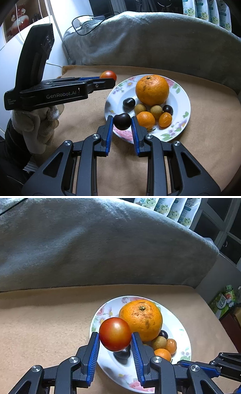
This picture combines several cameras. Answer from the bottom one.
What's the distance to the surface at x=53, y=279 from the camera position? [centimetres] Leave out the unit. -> 20.0
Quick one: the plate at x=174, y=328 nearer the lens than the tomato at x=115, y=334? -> No
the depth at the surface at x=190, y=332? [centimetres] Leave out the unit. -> 26.5
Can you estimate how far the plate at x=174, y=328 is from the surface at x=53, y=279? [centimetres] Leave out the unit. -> 24.4
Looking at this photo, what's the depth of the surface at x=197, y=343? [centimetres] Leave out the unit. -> 24.6
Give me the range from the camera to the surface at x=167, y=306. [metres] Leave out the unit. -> 0.301
